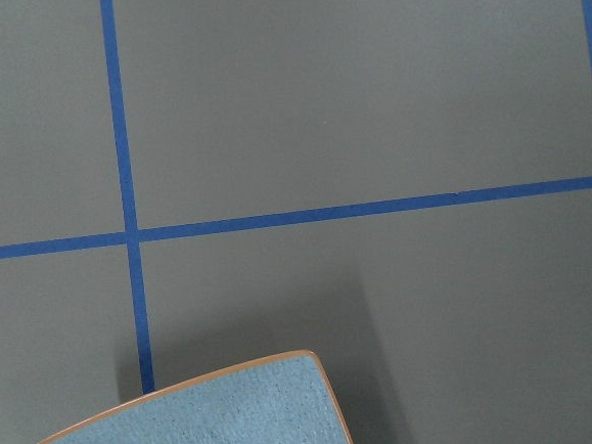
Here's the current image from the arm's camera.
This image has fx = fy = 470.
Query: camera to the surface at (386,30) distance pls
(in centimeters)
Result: 39.9 cm
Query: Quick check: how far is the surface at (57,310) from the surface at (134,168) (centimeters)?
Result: 13.2 cm
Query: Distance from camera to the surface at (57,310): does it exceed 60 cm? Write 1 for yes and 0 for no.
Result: 0
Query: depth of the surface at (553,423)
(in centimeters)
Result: 40.1 cm
